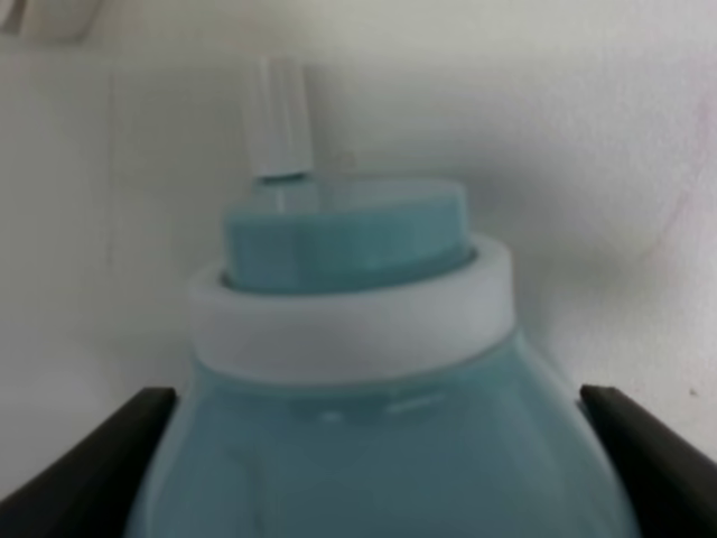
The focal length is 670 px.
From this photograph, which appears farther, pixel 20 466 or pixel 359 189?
pixel 20 466

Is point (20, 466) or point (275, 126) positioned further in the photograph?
point (20, 466)

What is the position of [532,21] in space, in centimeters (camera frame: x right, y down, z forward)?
(3.1, -4.3, 11.8)

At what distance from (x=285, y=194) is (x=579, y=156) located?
0.06 m

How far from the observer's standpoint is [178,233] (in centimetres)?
13.9

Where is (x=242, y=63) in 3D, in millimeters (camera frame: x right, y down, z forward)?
(-21, -39, 127)

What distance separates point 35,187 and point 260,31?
5.8 cm

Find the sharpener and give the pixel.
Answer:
(348,337)

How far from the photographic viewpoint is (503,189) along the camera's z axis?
0.13 metres

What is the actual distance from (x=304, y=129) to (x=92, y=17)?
0.148 ft

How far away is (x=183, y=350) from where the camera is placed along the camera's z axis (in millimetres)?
147

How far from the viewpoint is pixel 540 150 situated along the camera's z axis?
0.12 metres

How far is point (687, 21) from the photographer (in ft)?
0.37

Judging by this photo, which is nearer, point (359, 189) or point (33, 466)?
point (359, 189)

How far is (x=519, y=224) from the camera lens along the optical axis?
0.13m

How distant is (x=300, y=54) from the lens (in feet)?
0.41

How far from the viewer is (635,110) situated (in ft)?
0.39

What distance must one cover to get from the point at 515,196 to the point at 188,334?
0.07 m
